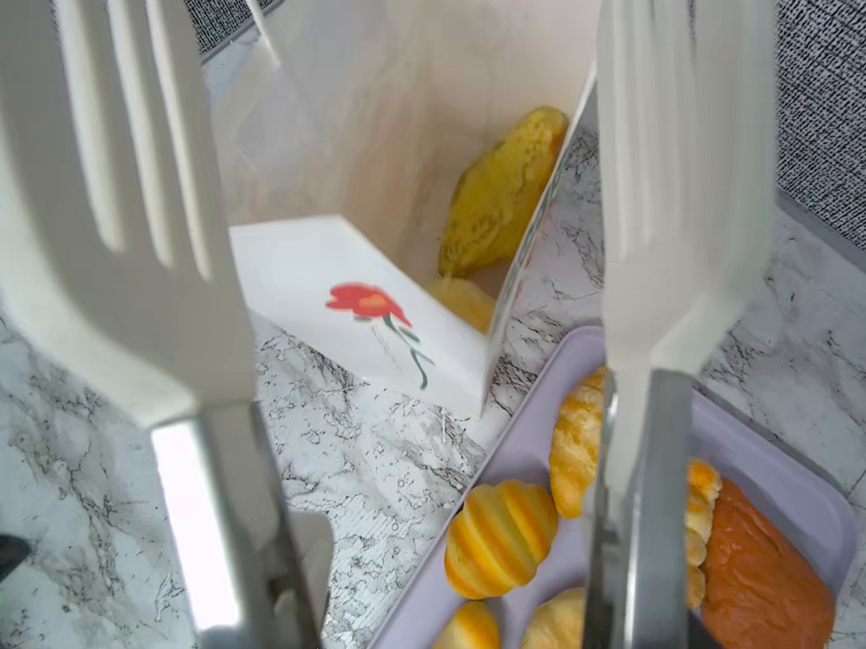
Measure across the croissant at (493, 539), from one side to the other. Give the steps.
Actual size: about 7.2 cm
Opposite edges: (449, 530), (548, 552)
Size in pixels = sqrt((548 - 449)^2 + (552 - 530)^2) = 101 px
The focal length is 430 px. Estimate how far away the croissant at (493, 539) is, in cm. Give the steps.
Distance from the camera = focal length * actual size / size in pixels = 430 * 7.2 / 101 = 30.7 cm
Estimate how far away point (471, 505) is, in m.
0.32
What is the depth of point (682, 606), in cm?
6.4
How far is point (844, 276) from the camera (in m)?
0.41
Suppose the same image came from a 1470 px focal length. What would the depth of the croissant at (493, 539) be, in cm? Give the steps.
Distance from the camera = focal length * actual size / size in pixels = 1470 * 7.2 / 101 = 104.8 cm
